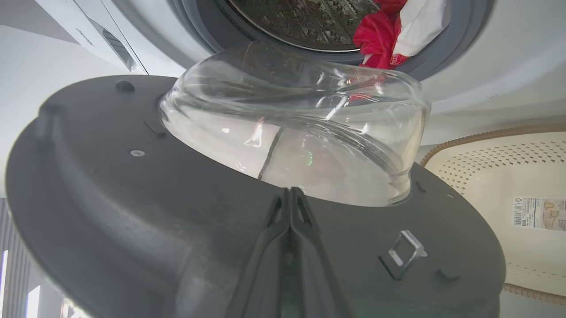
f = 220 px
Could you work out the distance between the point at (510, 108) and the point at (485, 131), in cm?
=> 11.2 centimetres
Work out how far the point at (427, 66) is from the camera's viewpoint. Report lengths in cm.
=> 26.7 centimetres
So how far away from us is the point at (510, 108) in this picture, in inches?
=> 10.8 inches
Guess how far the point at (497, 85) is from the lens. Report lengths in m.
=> 0.248 metres
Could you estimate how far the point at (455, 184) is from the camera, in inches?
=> 17.5 inches
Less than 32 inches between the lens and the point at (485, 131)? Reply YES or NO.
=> YES
